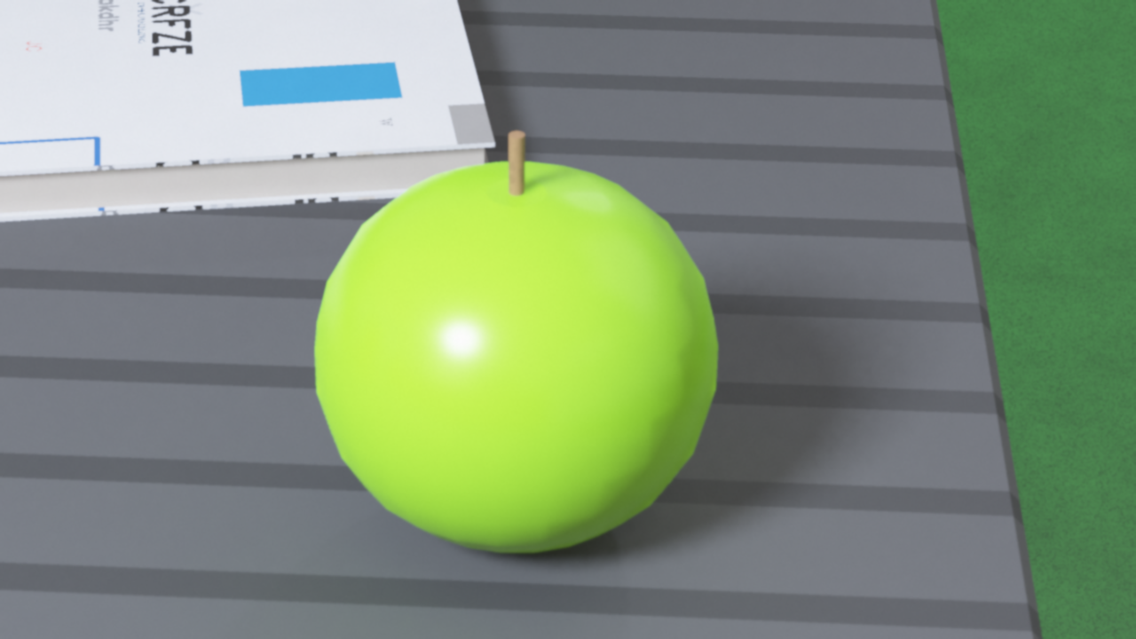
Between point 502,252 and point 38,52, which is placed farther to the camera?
point 38,52

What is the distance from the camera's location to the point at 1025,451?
1.692 metres

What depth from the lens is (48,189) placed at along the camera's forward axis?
52.3cm

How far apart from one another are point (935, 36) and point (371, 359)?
24.1 centimetres

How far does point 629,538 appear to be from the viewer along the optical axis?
0.435m

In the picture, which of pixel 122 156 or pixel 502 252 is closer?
pixel 502 252

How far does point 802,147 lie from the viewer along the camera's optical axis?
555 mm

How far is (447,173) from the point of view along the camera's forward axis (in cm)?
42.4

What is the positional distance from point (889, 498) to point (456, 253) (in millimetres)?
94

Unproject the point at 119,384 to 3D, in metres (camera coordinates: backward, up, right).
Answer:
(-0.473, -0.012, -0.081)

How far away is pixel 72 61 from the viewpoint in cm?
56.0

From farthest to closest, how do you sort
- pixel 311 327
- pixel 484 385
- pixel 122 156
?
pixel 122 156, pixel 311 327, pixel 484 385

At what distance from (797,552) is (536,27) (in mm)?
207

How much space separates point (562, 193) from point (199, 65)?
17.0 centimetres

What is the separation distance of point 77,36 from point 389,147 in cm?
8.7

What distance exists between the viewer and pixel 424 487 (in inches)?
15.98

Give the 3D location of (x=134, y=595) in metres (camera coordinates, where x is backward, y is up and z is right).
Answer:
(-0.420, -0.044, -0.069)

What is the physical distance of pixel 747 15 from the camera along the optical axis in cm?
61.1

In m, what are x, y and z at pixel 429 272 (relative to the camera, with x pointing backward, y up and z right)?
(-0.401, 0.007, -0.021)

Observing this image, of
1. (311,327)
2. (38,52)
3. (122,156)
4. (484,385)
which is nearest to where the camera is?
(484,385)

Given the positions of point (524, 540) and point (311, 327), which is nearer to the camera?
point (524, 540)

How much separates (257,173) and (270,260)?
2.5 cm

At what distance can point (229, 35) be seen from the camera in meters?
0.572
